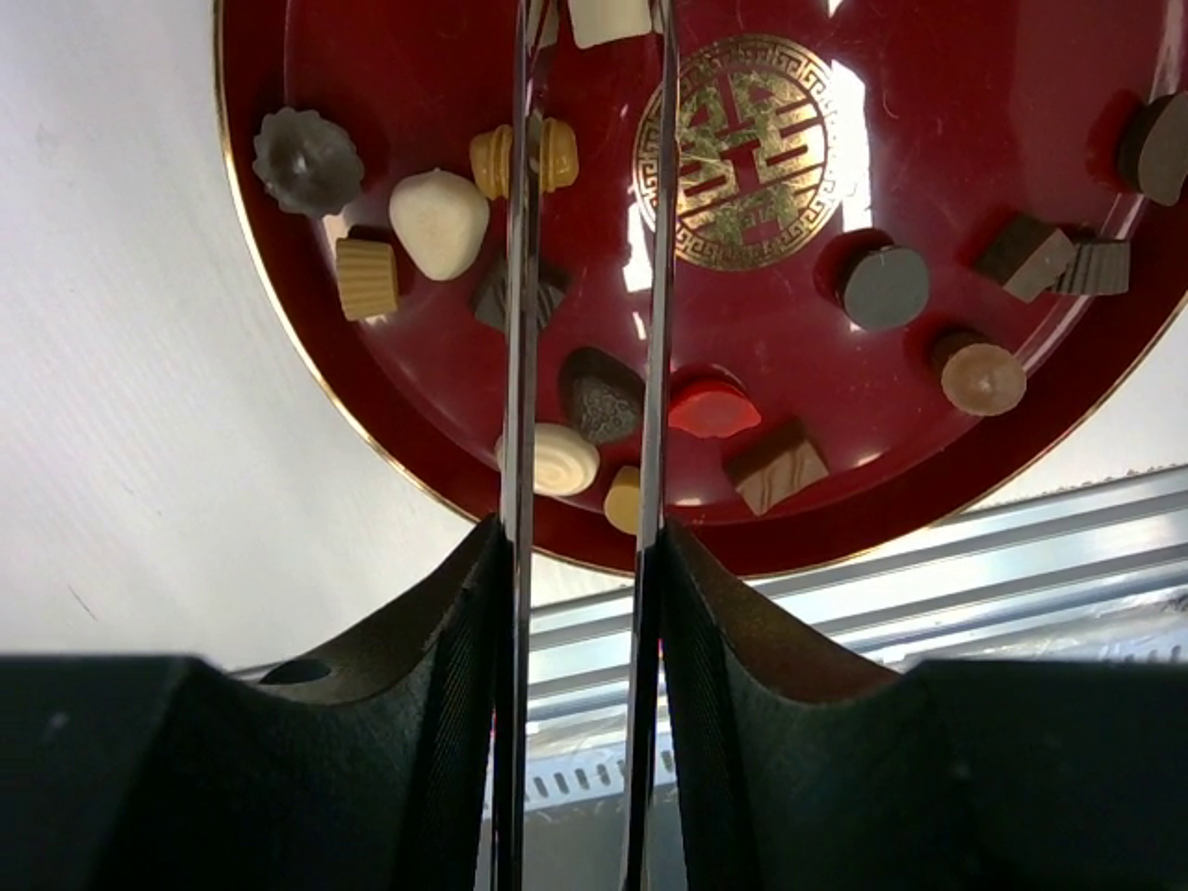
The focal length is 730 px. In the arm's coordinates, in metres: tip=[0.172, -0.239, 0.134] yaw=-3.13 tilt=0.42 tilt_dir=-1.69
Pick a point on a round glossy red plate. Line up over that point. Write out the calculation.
Round glossy red plate: pixel (851, 125)
Going straight down, the gripper lands at: (562, 347)
Offset right in the image: about 0.091 m
Offset up in the image: about 0.072 m
Image right, in the arm's axes = (cos(yaw), sin(yaw)) = (cos(-3.13), sin(-3.13)) = (-1.000, -0.012)
Image up, in the arm's axes = (-sin(yaw), cos(yaw)) = (0.012, -1.000)
Move = offset right * image right + offset up * image up = 0.091 * (-1.000, -0.012) + 0.072 * (0.012, -1.000) = (-0.090, -0.073) m
Goal = tip + move = (0.172, -0.239) + (-0.090, -0.073) = (0.082, -0.312) m
Length of the move = sqrt((-0.090)^2 + (-0.073)^2) = 0.116 m
Lined up already (within 0.02 m)? 0.116 >= 0.02, so no
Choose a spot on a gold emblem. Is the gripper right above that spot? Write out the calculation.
Gold emblem: pixel (756, 129)
Going straight down, the gripper lands at: (562, 347)
Offset right in the image: about 0.061 m
Offset up in the image: about 0.071 m
Image right, in the arm's axes = (cos(yaw), sin(yaw)) = (cos(-3.13), sin(-3.13)) = (-1.000, -0.012)
Image up, in the arm's axes = (-sin(yaw), cos(yaw)) = (0.012, -1.000)
Move = offset right * image right + offset up * image up = 0.061 * (-1.000, -0.012) + 0.071 * (0.012, -1.000) = (-0.060, -0.072) m
Goal = tip + move = (0.172, -0.239) + (-0.060, -0.072) = (0.112, -0.311) m
Length of the move = sqrt((-0.060)^2 + (-0.072)^2) = 0.094 m
Lined up (within 0.02 m)? 0.094 >= 0.02, so no
